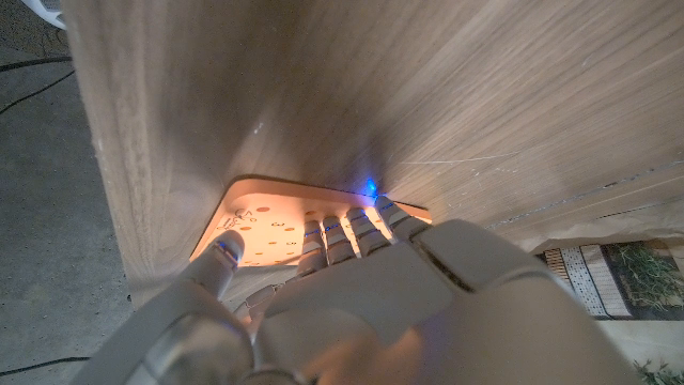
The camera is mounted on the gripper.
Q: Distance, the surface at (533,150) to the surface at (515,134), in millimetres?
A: roughly 34 mm
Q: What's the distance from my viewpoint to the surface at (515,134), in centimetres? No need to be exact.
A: roughly 13 cm
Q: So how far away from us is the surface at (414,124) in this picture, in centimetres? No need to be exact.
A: roughly 11 cm
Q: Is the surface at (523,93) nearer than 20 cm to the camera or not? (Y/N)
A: Y
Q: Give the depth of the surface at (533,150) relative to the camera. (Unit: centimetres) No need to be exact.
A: roughly 15 cm
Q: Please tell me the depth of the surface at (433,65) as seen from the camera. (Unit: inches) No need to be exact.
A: roughly 3 in
